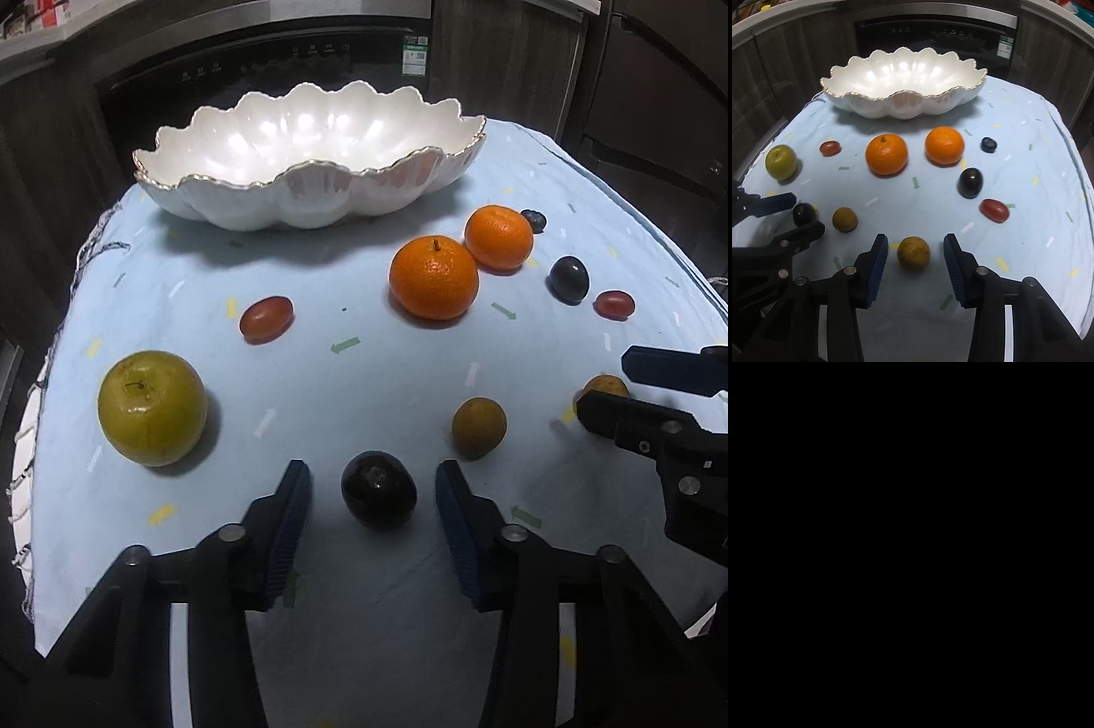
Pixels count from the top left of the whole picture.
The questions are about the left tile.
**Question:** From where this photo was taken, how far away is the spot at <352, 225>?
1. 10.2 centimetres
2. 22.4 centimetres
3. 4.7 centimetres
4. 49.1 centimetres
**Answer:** 2.

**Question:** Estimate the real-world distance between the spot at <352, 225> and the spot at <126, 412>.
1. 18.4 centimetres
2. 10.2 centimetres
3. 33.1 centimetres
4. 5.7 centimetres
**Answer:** 1.

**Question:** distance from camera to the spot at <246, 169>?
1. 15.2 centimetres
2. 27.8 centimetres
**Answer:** 2.

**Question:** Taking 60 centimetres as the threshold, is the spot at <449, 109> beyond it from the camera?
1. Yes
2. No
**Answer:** 2.

